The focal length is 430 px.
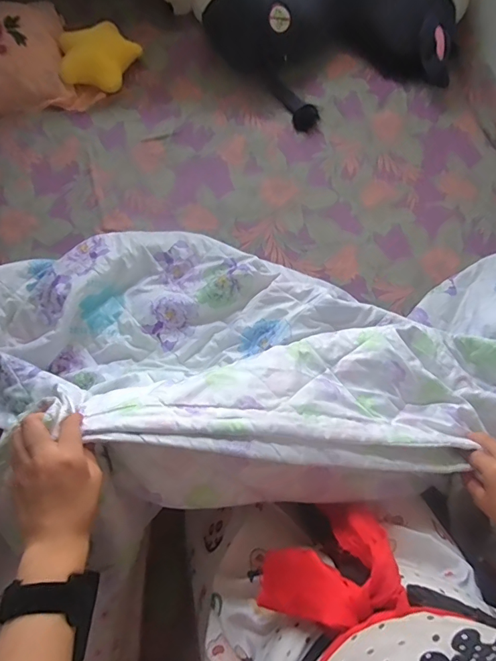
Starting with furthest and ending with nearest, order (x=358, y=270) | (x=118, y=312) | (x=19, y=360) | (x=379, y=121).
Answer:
1. (x=379, y=121)
2. (x=358, y=270)
3. (x=118, y=312)
4. (x=19, y=360)

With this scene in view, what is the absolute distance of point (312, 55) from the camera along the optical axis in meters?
1.129

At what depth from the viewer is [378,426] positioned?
0.513 meters

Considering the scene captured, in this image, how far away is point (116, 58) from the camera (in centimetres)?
108.8

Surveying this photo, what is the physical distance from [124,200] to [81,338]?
36.3cm

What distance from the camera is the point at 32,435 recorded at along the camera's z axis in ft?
1.287

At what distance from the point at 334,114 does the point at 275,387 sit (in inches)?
33.89

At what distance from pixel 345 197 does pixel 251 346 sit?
1.583 feet

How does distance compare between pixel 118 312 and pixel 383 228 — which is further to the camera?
pixel 383 228

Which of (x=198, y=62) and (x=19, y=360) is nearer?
(x=19, y=360)

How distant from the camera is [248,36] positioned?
1.074 meters

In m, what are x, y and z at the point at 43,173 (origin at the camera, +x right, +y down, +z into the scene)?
(-0.476, -0.365, 1.004)

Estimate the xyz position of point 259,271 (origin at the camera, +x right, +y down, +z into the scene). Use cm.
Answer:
(2.1, -10.5, 77.5)

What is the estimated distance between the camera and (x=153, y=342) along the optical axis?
0.778 meters

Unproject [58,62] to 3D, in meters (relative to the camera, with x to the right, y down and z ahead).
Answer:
(-0.473, -0.671, 1.076)

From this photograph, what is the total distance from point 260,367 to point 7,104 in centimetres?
103.5

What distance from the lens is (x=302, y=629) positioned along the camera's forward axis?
404mm

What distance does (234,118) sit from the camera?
1083 mm

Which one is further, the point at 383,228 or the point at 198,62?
the point at 198,62

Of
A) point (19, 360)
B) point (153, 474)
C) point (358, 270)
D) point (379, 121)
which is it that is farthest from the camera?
point (379, 121)

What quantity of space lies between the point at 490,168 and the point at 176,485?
101.9 centimetres

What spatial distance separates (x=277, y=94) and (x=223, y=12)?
23.7cm

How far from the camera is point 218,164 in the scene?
3.348 ft
